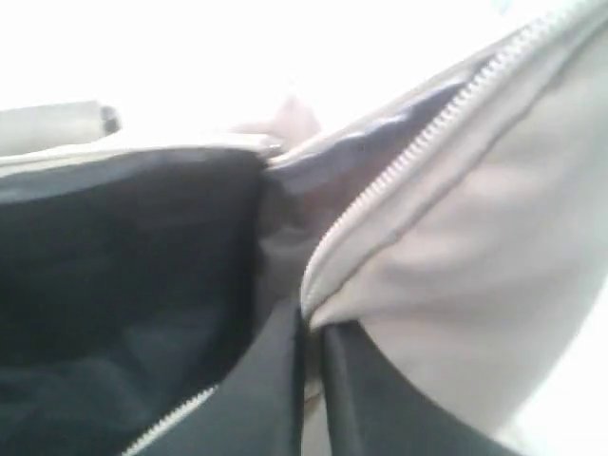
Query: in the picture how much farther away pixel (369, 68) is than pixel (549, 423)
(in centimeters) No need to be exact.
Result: Approximately 19 centimetres
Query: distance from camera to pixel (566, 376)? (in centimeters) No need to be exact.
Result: Approximately 37 centimetres
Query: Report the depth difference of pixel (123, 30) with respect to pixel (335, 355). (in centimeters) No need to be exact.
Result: Approximately 42 centimetres
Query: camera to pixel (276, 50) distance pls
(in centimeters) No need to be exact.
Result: Approximately 53 centimetres
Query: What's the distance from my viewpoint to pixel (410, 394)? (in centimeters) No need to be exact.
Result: Approximately 7 centimetres
